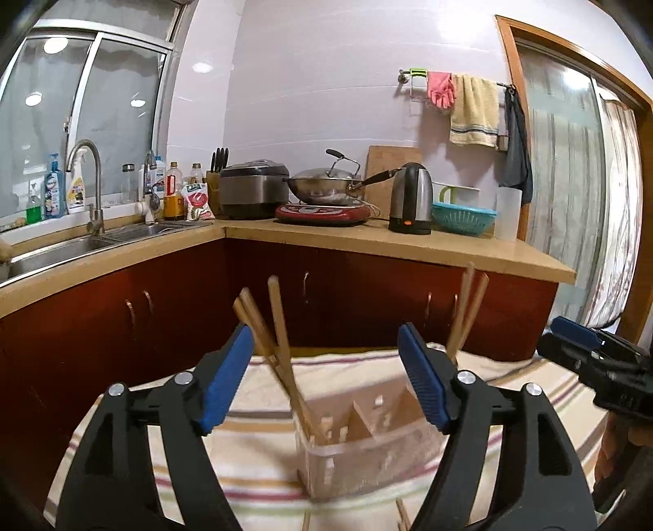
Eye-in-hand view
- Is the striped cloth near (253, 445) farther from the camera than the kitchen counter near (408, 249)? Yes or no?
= No.
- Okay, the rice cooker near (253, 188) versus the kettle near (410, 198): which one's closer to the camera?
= kettle
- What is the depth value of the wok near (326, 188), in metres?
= 0.870
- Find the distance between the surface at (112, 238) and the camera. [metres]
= 0.585
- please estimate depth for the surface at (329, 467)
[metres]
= 0.154
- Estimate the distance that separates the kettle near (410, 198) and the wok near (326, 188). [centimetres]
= 30.2
